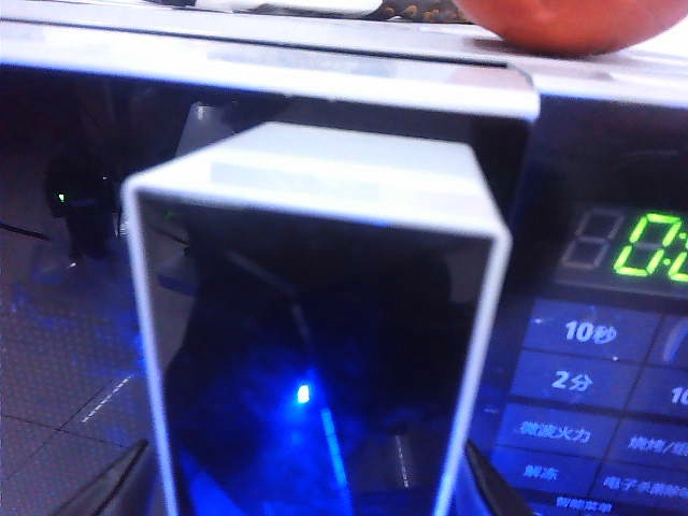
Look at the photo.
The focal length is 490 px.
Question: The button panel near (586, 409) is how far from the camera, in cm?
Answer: about 12.2 centimetres

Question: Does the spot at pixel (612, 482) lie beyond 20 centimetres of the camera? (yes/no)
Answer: no

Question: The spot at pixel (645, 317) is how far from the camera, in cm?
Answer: about 10.9 centimetres

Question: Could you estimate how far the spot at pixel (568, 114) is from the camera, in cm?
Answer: about 9.4 centimetres

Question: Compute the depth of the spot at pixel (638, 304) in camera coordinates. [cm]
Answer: about 10.8 centimetres

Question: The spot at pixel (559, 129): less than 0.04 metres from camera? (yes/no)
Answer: no

